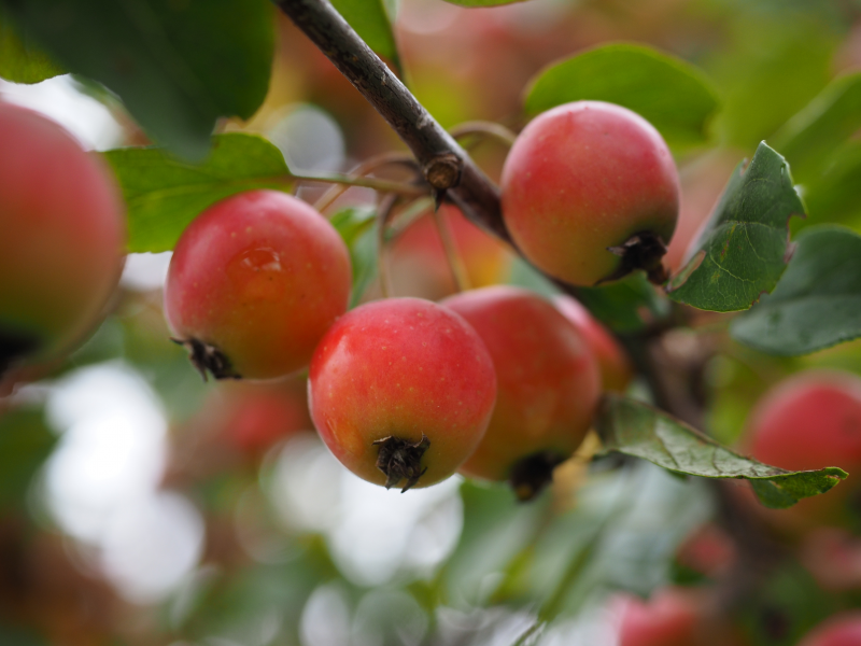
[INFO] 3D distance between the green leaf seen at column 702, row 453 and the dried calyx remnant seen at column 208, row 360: 0.059 m
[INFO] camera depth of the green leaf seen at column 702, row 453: 0.111 m
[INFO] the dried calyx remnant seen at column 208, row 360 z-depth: 0.110 m
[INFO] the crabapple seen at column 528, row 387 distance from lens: 0.120 m
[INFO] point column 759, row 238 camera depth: 0.105 m
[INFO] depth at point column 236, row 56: 0.098 m
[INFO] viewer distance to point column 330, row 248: 0.112 m
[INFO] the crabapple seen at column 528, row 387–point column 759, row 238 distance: 0.033 m
